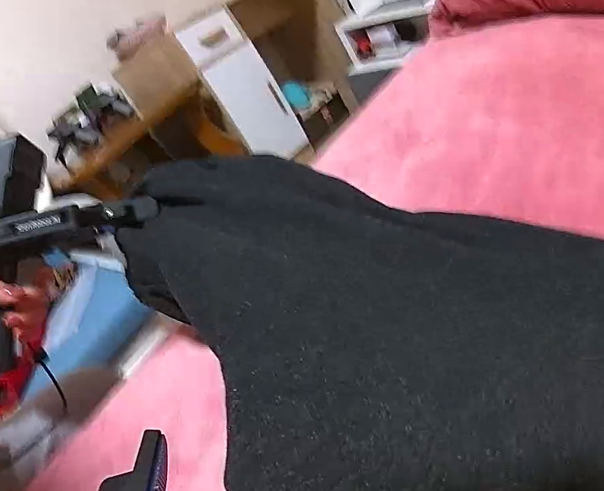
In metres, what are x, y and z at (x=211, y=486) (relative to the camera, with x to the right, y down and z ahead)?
(-0.050, 0.145, 0.216)

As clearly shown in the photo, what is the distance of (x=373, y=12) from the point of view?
1551 mm

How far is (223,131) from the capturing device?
4.859 ft

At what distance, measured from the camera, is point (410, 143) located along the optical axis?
1.439 ft

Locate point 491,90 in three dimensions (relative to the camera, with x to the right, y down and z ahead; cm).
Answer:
(24.7, -20.3, 46.6)

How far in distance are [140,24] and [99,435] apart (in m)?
1.701

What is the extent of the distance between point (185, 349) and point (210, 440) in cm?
11.1

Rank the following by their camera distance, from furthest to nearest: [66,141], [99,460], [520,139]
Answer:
[66,141]
[520,139]
[99,460]

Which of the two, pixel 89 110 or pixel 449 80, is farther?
pixel 89 110

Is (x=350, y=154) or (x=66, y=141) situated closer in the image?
(x=350, y=154)

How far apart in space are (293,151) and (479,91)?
1.283m

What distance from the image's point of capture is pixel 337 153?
503 mm

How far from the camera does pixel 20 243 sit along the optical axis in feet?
0.924

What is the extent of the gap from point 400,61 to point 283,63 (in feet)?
2.590

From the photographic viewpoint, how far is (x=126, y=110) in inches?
56.53

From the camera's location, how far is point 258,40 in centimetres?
189.0

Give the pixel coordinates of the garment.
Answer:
(479,365)

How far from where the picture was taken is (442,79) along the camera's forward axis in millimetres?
557
